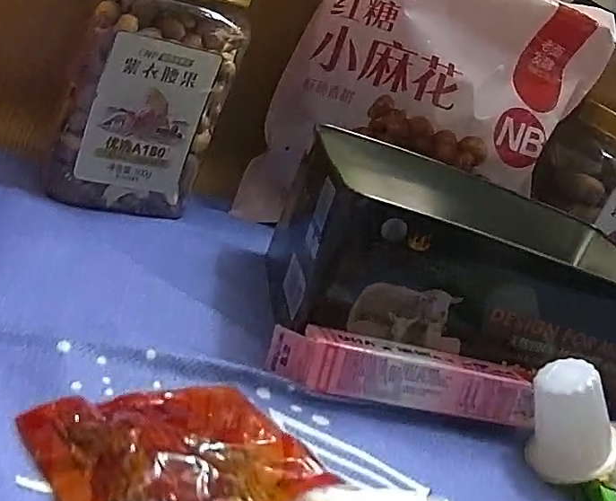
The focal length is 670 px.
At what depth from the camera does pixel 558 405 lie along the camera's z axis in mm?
265

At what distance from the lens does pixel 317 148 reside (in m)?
0.336

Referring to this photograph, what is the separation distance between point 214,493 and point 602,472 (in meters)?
0.177

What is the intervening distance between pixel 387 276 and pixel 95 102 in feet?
0.630

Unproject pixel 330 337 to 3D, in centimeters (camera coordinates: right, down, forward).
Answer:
(0.9, 3.6, 27.6)

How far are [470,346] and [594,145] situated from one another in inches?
10.14

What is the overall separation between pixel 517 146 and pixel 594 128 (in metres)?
0.084

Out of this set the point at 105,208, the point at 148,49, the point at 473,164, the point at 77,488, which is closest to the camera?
the point at 77,488

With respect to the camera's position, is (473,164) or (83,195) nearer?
(83,195)

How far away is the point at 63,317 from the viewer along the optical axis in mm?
251

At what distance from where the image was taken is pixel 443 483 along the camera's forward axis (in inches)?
9.73

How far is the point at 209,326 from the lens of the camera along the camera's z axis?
0.959 ft

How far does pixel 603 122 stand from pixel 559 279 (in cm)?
23.9

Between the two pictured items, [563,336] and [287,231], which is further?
[287,231]

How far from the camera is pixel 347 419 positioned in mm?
263

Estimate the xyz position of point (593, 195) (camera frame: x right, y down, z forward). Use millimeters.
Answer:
(212, -48, 474)

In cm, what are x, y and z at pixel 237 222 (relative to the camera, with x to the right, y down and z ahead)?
(-4.6, -1.9, 43.5)

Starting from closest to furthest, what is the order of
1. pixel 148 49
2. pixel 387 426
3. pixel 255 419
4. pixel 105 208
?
1. pixel 255 419
2. pixel 387 426
3. pixel 148 49
4. pixel 105 208

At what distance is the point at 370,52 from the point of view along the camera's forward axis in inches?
16.44

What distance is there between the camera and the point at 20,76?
41.6 centimetres

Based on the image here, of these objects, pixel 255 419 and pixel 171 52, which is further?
pixel 171 52

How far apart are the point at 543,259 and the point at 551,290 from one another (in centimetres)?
1.8

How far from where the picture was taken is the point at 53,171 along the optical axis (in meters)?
0.371
